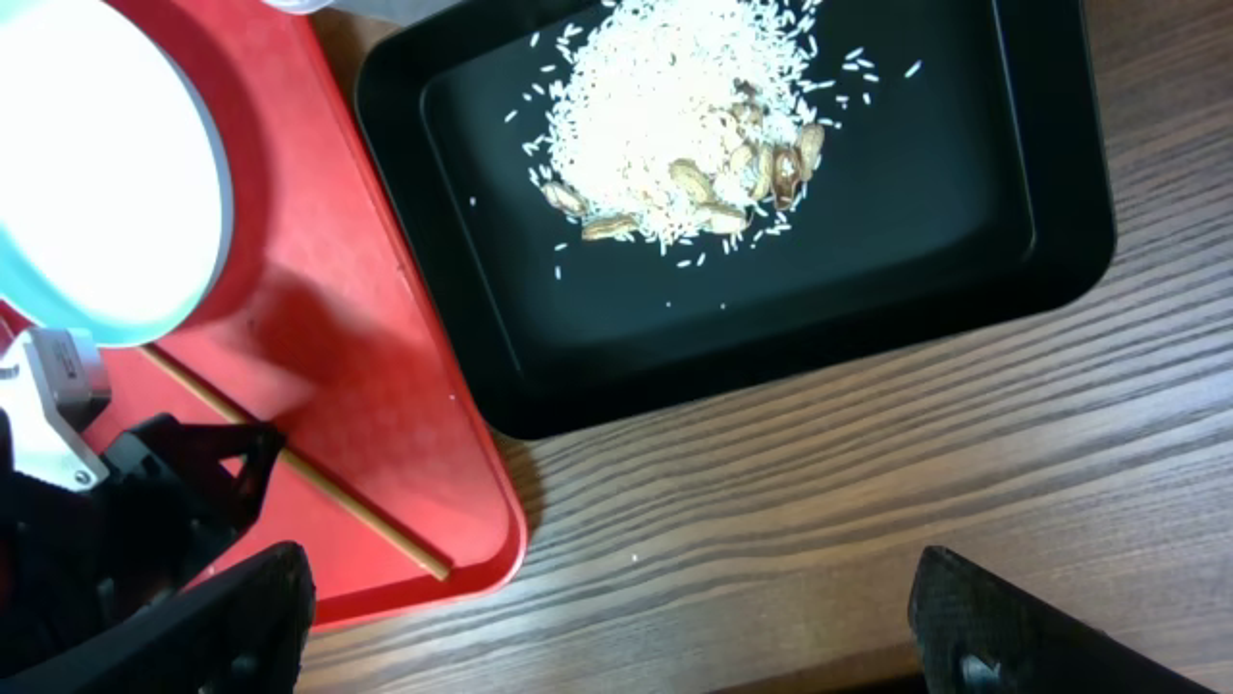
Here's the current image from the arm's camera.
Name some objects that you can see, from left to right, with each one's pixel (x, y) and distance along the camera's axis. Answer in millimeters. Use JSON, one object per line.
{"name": "white bowl", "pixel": [116, 193], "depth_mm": 342}
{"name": "red plastic tray", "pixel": [318, 322], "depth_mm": 343}
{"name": "wooden chopstick", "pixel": [426, 560], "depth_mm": 375}
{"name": "white rice pile", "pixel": [646, 89], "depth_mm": 274}
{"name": "black rectangular tray", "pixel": [971, 193], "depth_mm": 267}

